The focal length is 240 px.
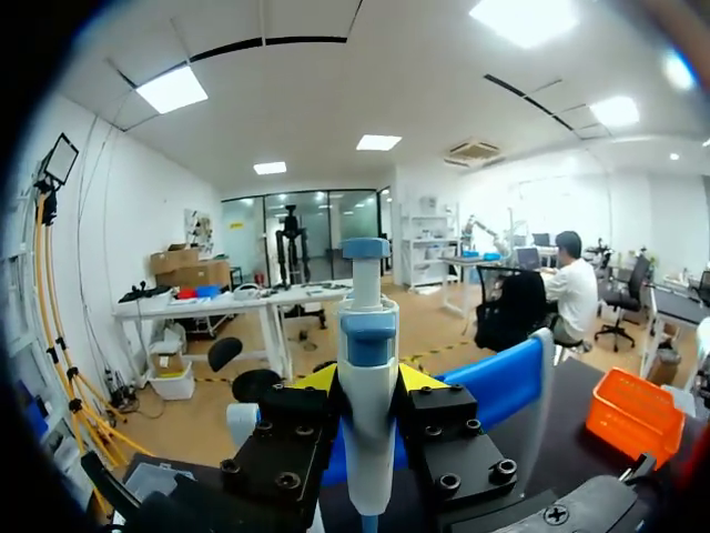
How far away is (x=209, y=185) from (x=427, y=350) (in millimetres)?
5145

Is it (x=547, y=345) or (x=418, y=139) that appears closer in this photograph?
(x=547, y=345)

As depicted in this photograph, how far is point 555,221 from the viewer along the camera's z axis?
3923 mm

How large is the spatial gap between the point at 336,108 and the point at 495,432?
2967 millimetres

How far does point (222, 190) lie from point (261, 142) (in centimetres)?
283.6

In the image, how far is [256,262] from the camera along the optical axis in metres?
5.32

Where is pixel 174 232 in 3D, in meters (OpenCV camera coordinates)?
(-2.953, -0.699, 2.697)

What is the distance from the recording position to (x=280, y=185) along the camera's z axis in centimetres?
520.0

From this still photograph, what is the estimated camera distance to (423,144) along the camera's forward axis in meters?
3.40

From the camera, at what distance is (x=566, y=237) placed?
1.25 metres

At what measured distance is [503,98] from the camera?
1.64 metres

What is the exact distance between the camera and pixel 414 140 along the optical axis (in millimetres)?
3208

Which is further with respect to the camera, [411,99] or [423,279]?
[423,279]

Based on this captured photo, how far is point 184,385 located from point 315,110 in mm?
3041

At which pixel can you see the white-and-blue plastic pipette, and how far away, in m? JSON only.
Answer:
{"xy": [366, 322], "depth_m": 0.078}

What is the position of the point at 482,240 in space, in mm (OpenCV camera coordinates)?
(1866, -604, 3451)

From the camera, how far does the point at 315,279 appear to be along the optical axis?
5747mm

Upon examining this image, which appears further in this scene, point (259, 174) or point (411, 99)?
point (259, 174)
